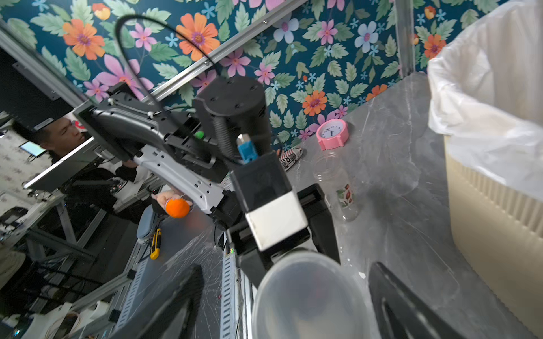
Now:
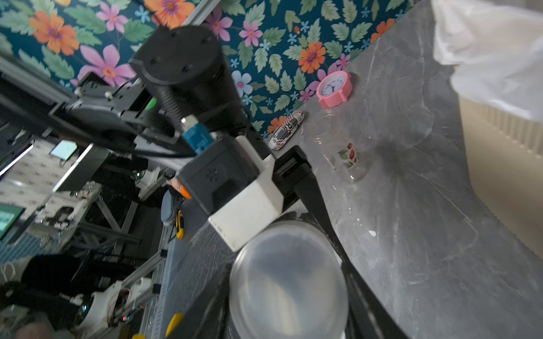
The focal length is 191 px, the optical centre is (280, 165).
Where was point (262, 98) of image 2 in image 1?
hidden
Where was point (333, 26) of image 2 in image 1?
[335, 81]
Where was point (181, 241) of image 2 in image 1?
[155, 263]
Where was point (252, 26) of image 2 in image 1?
[266, 68]
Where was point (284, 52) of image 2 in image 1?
[291, 95]
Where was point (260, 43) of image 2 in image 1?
[271, 83]
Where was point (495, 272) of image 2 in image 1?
[476, 325]
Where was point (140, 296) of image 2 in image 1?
[92, 324]
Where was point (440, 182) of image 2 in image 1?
[425, 232]
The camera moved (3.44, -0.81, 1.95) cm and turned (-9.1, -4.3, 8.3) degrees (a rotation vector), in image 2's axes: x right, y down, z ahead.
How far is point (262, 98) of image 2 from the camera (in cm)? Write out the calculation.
Same point in image 1: hidden, so can't triangulate
Estimated depth ≈ 72.0 cm
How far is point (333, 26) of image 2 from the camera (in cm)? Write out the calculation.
Same point in image 1: (335, 81)
Lens distortion: small, but non-square pixels can throw off triangulation
Estimated depth ≈ 64.4 cm
